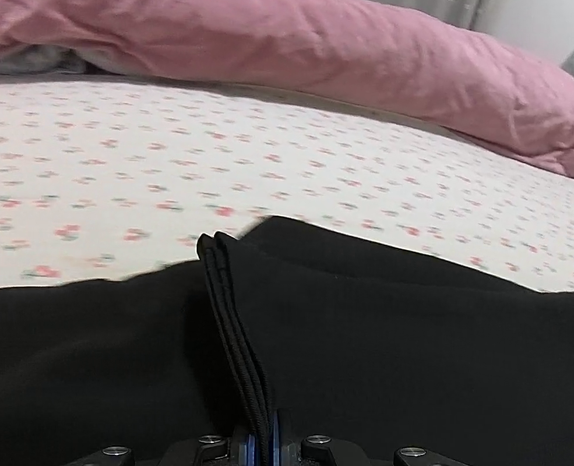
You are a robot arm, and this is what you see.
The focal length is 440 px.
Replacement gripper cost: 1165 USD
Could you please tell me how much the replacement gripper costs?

1165 USD

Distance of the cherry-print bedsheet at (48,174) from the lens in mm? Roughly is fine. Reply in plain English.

The cherry-print bedsheet at (48,174) lies at roughly 298 millimetres from the camera.

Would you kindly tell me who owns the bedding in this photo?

I'm sorry, but the photo can't show who owns the bedding.

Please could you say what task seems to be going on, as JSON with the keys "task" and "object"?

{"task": "folding or lifting fabric", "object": "black cloth item"}

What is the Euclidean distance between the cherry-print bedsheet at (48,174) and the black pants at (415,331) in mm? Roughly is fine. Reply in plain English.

The 3D distance between the cherry-print bedsheet at (48,174) and the black pants at (415,331) comes to 280 millimetres.

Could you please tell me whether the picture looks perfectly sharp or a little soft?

The picture looks a little soft, with the patterned background slightly blurred.

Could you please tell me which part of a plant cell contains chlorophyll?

The chloroplasts

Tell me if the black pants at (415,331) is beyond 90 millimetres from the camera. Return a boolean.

True

